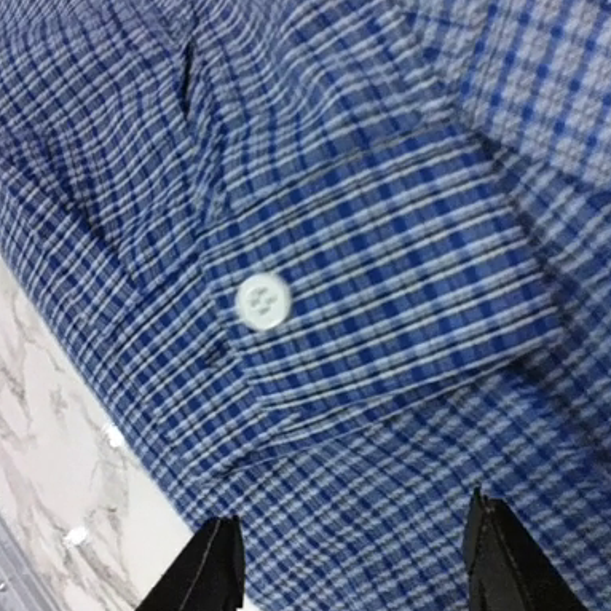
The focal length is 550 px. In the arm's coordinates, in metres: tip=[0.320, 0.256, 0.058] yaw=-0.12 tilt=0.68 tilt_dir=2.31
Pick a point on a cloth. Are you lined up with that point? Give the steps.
Cloth: pixel (530, 136)
Where the gripper would land if it went straight down: (421, 472)
Gap right in the image ≈ 0.026 m
Gap up in the image ≈ 0.078 m
Image right, in the arm's axes = (cos(yaw), sin(yaw)) = (cos(-0.12), sin(-0.12)) = (0.993, -0.120)
Image up, in the arm's axes = (-sin(yaw), cos(yaw)) = (0.120, 0.993)
Move = gap right · image right + gap up · image up = 0.026 · (0.993, -0.120) + 0.078 · (0.120, 0.993) = (0.035, 0.074) m
Target = tip + move = (0.320, 0.256) + (0.035, 0.074) = (0.355, 0.330) m
Length of the move = √(0.035² + 0.074²) = 0.082 m
Lined up (within 0.02 m)? 0.082 ≥ 0.02, so no
